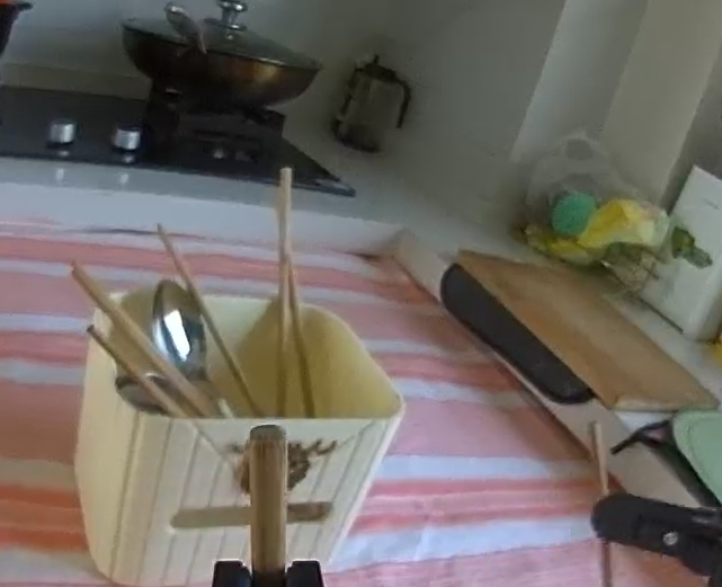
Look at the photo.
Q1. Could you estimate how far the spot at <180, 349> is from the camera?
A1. 0.400 metres

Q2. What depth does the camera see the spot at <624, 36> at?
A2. 1.100 metres

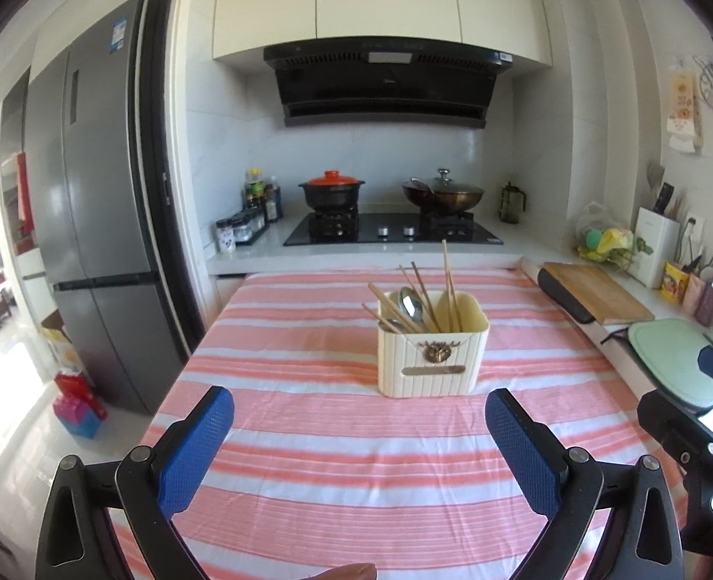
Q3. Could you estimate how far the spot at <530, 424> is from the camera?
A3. 0.076 metres

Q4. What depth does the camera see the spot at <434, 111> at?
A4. 1.099 metres

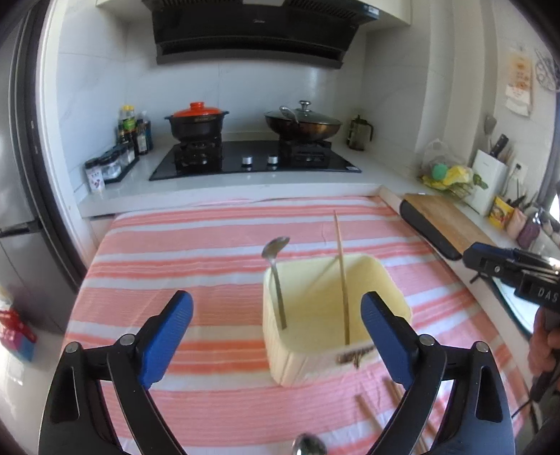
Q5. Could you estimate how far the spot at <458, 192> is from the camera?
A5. 0.699 metres

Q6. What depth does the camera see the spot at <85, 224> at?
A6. 0.513 metres

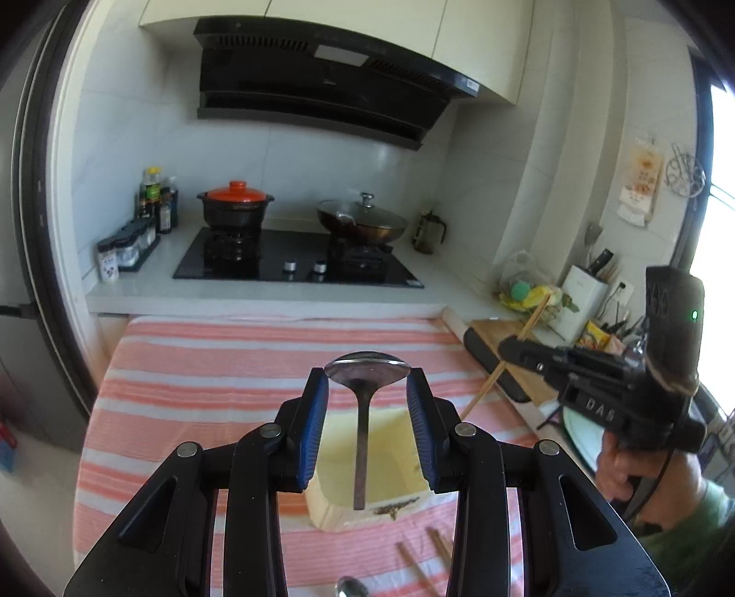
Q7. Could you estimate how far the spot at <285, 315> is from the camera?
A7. 0.672 metres

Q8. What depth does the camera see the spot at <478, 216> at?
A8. 1.007 metres

